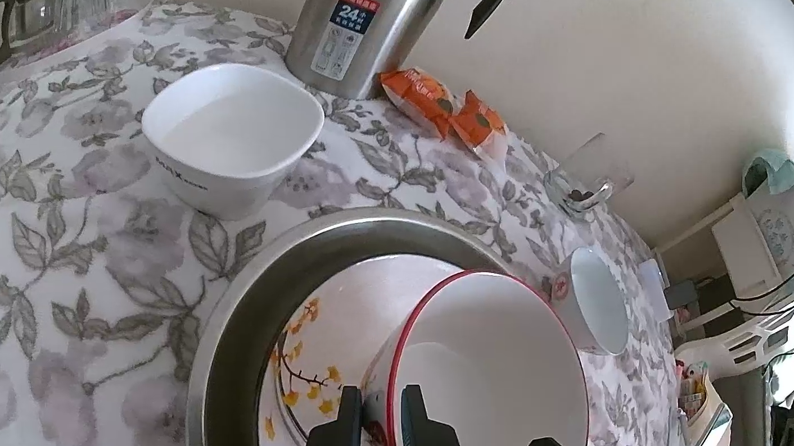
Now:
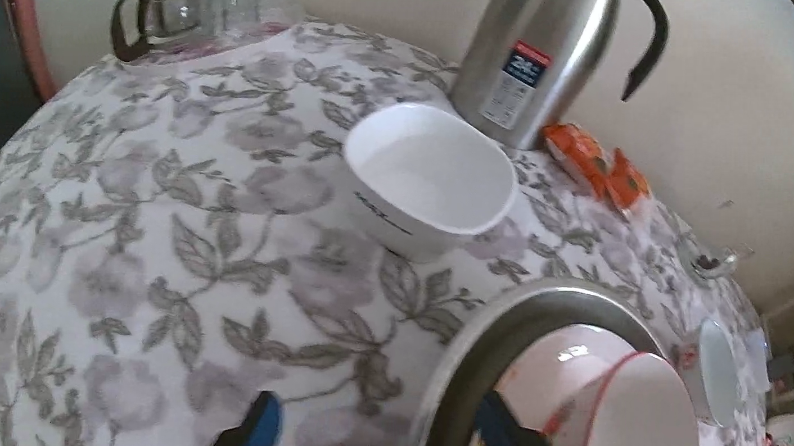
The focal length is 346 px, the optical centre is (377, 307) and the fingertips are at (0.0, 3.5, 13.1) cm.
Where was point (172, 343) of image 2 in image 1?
[15, 337]
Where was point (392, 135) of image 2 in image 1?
[202, 99]
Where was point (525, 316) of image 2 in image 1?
[323, 253]
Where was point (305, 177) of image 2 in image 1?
[124, 155]
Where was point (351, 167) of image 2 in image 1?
[146, 134]
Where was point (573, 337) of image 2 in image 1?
[383, 269]
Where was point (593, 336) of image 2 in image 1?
[410, 266]
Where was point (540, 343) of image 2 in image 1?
[338, 280]
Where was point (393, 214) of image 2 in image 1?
[187, 172]
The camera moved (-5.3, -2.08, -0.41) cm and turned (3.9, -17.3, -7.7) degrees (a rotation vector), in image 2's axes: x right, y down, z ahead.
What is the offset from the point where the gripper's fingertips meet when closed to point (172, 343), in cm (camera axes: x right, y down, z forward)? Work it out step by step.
Match in image 1: (15, 337)
Lens distortion: too large to triangulate
Estimated depth ≈ 18.8 cm
Right of the camera ≈ -12.7 cm
Down from the camera ≈ 2.2 cm
Offset = (right, down, depth) − fingertips = (-12.7, 2.2, 18.8) − (0.0, 3.5, 13.1) = (-12.7, -1.3, 5.7) cm
Is that point where the fingertips would close? no
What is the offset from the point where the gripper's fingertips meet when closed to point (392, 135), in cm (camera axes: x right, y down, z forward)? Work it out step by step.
Match in image 1: (202, 99)
Lens distortion: too large to triangulate
Estimated depth ≈ 23.5 cm
Right of the camera ≈ 1.2 cm
Down from the camera ≈ -12.9 cm
Offset = (right, down, depth) − fingertips = (1.2, -12.9, 23.5) − (0.0, 3.5, 13.1) = (1.2, -16.4, 10.4) cm
Is that point where the fingertips would close? no
